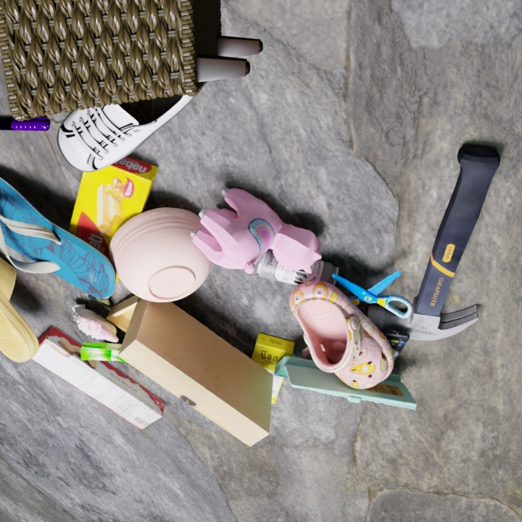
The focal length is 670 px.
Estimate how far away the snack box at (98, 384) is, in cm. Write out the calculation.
Opposite edges: (39, 337), (161, 416)
Actual size across the line of sight ≈ 27.7 cm
Apparent size = √((161 - 39)² + (416 - 337)²) = 145 px
Distance from the camera = focal length · actual size / apparent size = 670 · 27.7 / 145 = 128.0 cm
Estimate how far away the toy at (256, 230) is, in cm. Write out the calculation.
Opposite edges: (210, 208), (309, 272)
Actual size across the line of sight ≈ 15.4 cm
Apparent size = √((309 - 210)² + (272 - 208)²) = 118 px
Distance from the camera = focal length · actual size / apparent size = 670 · 15.4 / 118 = 87.4 cm
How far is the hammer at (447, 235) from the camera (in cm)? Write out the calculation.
Opposite edges: (493, 146), (388, 330)
Actual size across the line of sight ≈ 27.0 cm
Apparent size = √((493 - 388)² + (330 - 146)²) = 212 px
Distance from the camera = focal length · actual size / apparent size = 670 · 27.0 / 212 = 85.3 cm
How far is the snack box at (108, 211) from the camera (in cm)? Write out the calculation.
Opposite edges: (131, 155), (95, 248)
Actual size across the line of sight ≈ 14.2 cm
Apparent size = √((131 - 95)² + (248 - 155)²) = 100 px
Distance from the camera = focal length · actual size / apparent size = 670 · 14.2 / 100 = 95.1 cm
